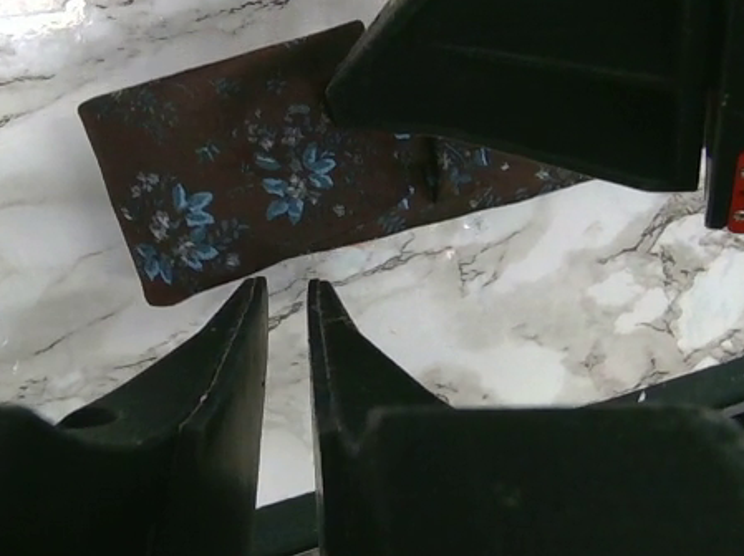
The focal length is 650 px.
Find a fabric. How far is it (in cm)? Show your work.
Position in the image: (232, 177)
Edge pixels: (300, 40), (360, 241)
Apparent size = sqrt((360 - 300)^2 + (241 - 40)^2) = 210 px
Actual size ≈ 5.4 cm
Distance = focal length * actual size / apparent size = 650 * 5.4 / 210 = 16.7 cm
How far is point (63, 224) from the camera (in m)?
0.192
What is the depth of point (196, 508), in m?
0.067
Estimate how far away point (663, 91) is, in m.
0.109
